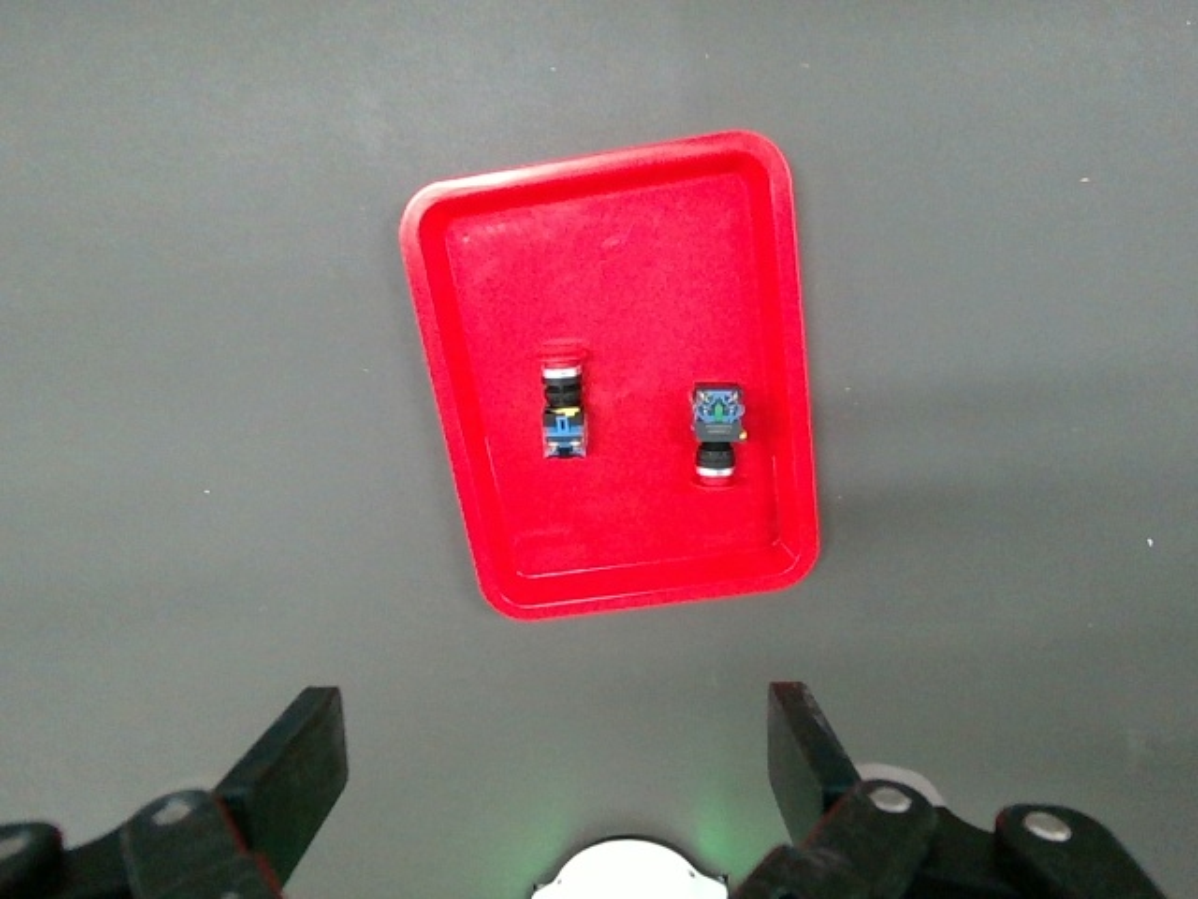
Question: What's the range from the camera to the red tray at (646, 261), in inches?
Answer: 20.4

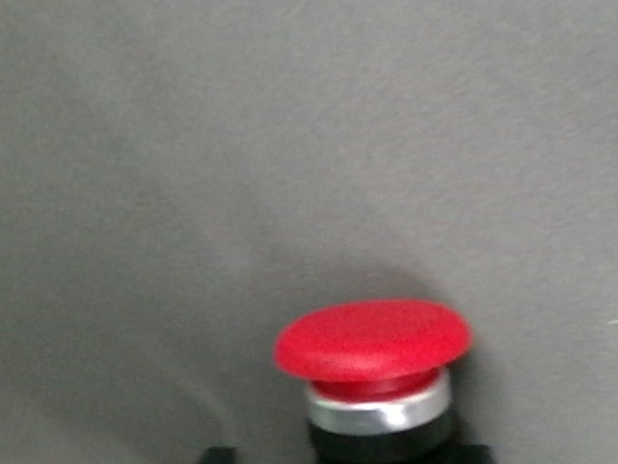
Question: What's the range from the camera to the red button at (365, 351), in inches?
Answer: 4.9

